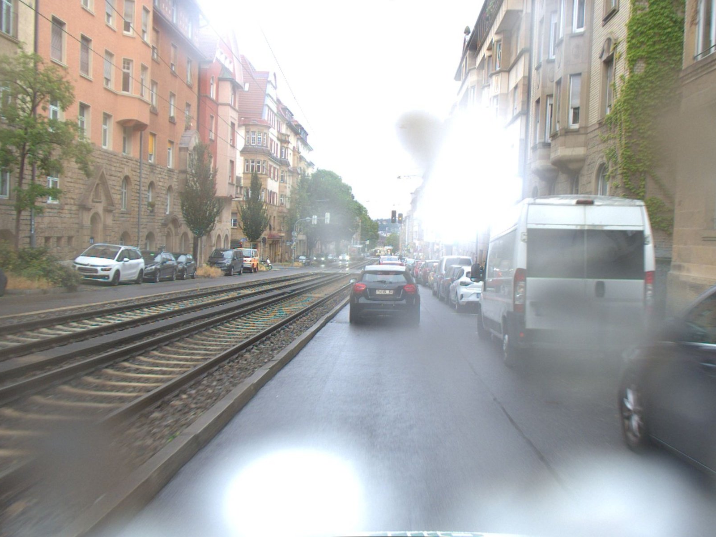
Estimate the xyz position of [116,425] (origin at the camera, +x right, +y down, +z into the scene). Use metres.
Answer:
(-2.14, 1.33, 6.53)

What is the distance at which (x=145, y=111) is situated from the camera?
44.4 metres

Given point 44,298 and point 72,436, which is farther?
point 44,298

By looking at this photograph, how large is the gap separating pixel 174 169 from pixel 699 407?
52346 mm

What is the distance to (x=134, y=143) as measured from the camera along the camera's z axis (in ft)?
150

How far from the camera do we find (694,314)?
17.7ft

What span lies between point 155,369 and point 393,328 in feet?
25.9

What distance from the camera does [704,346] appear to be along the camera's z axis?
4973 mm

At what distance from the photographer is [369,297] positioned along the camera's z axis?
17251 millimetres

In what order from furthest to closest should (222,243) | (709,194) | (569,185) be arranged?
(222,243)
(569,185)
(709,194)

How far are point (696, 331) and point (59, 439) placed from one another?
5.31 meters

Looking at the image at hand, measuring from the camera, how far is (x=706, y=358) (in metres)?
4.90

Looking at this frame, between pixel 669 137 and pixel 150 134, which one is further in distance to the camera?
pixel 150 134

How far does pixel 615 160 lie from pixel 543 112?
8367mm

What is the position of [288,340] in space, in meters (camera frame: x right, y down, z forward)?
(-1.32, 1.32, 13.93)

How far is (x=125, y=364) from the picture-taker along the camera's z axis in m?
10.4

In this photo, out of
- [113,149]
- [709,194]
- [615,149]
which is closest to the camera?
[709,194]

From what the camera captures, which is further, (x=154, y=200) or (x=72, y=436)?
(x=154, y=200)

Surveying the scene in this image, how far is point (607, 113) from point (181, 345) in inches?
663

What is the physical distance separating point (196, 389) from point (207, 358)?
332cm

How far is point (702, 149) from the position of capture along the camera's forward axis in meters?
15.7

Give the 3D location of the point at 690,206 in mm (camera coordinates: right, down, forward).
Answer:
(7632, -1358, 16292)

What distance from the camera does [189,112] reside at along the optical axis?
190ft
